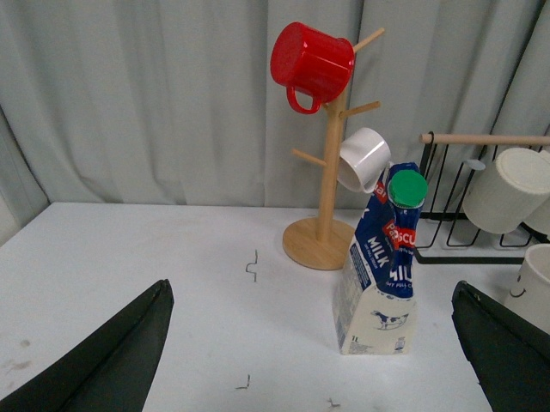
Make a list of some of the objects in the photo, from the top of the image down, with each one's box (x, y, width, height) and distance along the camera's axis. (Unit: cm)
red mug: [270, 22, 85, 92], 35.1 cm
wooden mug tree: [283, 28, 102, 242], 52.8 cm
white mug: [338, 128, 53, 65], 46.8 cm
black dish rack: [415, 132, 135, 132], 55.5 cm
white mug: [463, 148, 87, 86], 41.3 cm
white mug: [524, 150, 26, 85], 46.4 cm
blue white milk carton: [333, 163, 94, 191], 31.8 cm
white mug: [504, 244, 46, 90], 38.1 cm

